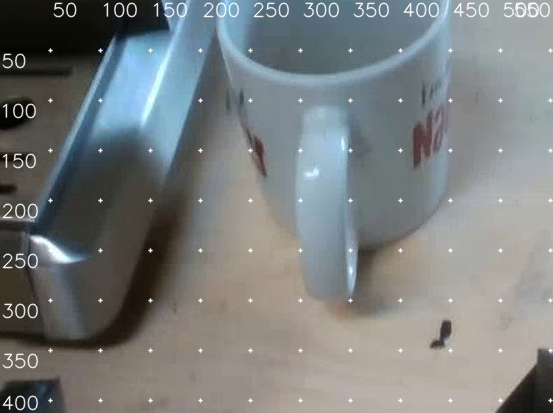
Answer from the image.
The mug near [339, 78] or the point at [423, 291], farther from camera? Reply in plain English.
That would be the point at [423, 291].
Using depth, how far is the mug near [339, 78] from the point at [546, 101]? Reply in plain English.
Best guess: 14.5 centimetres.
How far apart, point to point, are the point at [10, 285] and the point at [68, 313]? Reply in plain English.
2.3 centimetres or so.
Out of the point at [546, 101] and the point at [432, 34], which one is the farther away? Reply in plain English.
Probably the point at [546, 101].
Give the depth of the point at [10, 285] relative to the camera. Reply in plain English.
Depth: 30.5 centimetres.
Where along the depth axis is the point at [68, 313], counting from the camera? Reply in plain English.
That's 30.9 centimetres.
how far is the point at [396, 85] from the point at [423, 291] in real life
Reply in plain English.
approx 8.7 centimetres
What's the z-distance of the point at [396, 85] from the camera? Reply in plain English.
About 28.0 centimetres.
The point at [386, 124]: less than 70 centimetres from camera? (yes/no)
yes
